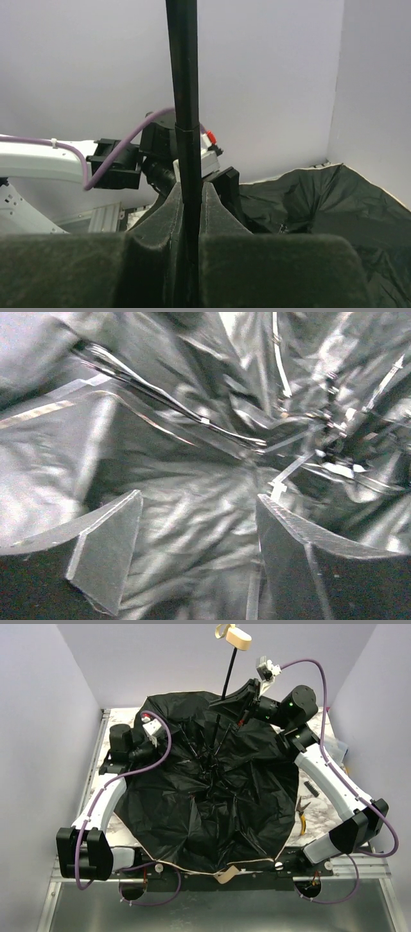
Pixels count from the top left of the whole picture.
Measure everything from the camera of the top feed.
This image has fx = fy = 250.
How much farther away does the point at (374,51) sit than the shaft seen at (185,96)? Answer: approximately 0.518 m
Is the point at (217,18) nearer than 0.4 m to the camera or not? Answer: no
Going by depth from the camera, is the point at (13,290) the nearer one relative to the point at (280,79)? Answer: yes
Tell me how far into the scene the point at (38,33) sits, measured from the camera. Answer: approximately 0.549 m
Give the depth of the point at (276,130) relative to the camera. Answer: approximately 0.807 m
